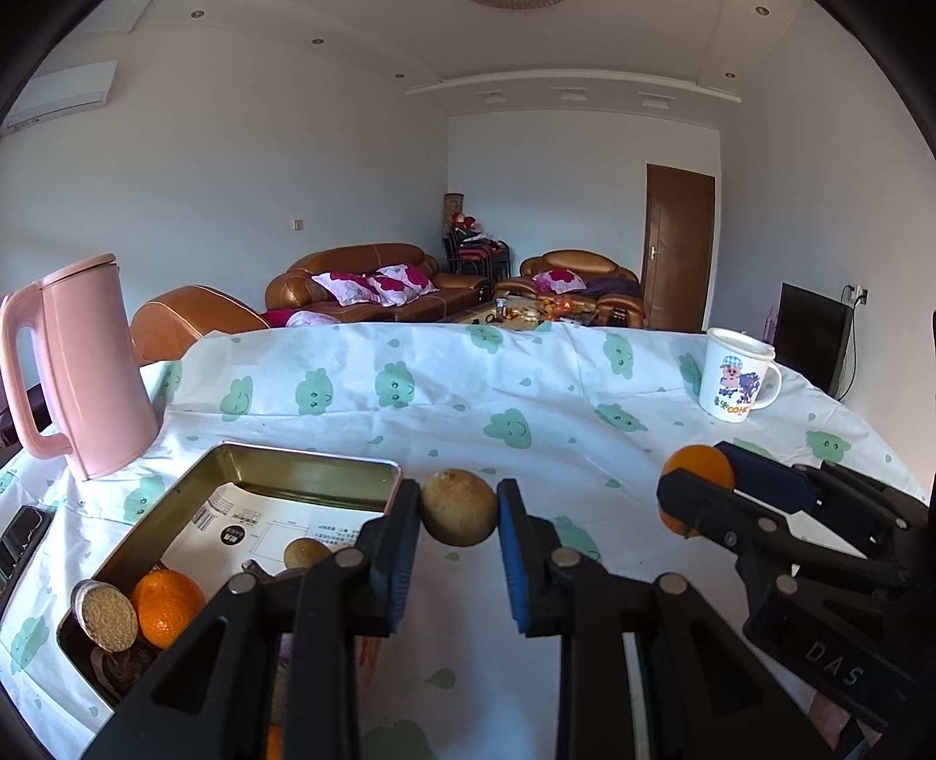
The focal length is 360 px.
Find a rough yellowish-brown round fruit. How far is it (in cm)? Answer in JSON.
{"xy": [460, 505], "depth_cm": 10.6}
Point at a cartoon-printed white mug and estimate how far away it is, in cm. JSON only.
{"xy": [739, 362], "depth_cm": 31.4}
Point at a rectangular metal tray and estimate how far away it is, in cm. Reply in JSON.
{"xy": [287, 473], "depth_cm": 22.8}
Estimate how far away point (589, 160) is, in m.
3.41
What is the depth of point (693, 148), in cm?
278.0
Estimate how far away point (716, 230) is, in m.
3.09
